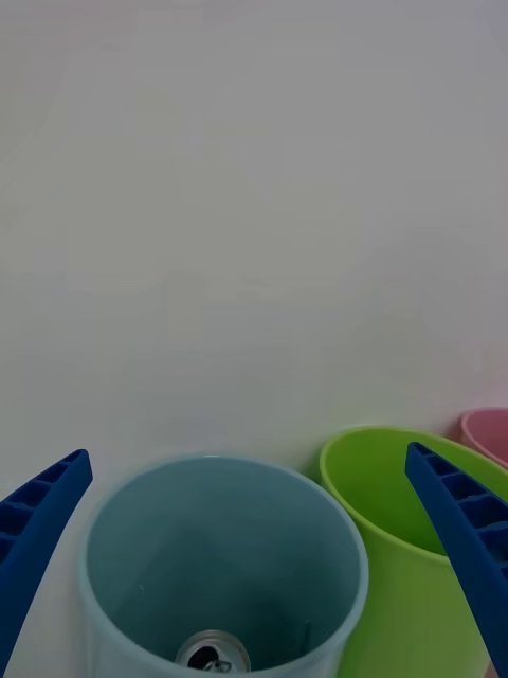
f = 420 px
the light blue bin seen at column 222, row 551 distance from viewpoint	327 millimeters
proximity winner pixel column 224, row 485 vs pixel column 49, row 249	pixel column 49, row 249
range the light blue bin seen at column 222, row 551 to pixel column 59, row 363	192 millimeters
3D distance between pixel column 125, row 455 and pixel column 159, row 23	273 millimeters
